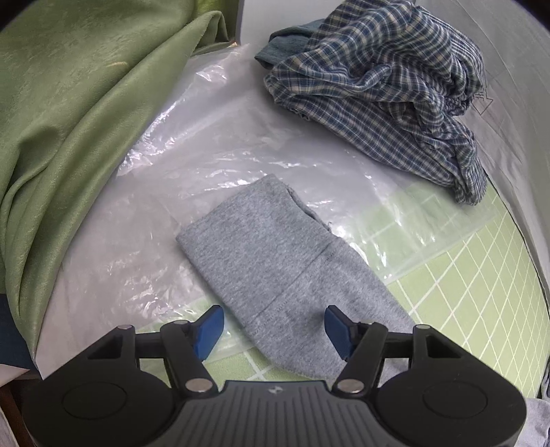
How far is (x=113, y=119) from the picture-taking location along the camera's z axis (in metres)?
0.153

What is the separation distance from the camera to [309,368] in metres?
0.150

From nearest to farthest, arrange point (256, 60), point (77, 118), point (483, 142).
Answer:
point (77, 118), point (256, 60), point (483, 142)

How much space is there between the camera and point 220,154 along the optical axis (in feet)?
0.696

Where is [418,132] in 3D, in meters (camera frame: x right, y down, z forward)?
(0.151, -0.124, 0.218)

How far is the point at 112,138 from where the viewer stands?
0.160 metres

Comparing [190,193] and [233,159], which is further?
[233,159]

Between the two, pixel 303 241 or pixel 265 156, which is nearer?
pixel 303 241

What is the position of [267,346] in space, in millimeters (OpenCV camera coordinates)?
(-4, 60, 152)

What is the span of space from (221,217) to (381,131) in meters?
0.194

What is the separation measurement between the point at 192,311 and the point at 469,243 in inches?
12.88

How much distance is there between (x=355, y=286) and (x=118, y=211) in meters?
0.185

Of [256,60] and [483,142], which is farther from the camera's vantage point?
[483,142]

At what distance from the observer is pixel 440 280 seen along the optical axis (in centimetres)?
22.4

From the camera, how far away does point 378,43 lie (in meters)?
0.147

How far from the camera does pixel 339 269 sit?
0.174 m

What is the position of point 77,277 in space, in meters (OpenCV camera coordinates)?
(-0.143, 0.020, 0.145)

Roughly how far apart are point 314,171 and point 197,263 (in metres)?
0.137

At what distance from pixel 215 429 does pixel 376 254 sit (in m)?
0.201

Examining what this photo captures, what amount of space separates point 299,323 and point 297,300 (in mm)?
15

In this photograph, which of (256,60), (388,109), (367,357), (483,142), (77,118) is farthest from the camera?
(483,142)

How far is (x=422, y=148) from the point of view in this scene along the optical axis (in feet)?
0.770

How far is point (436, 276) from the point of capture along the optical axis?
0.225 m
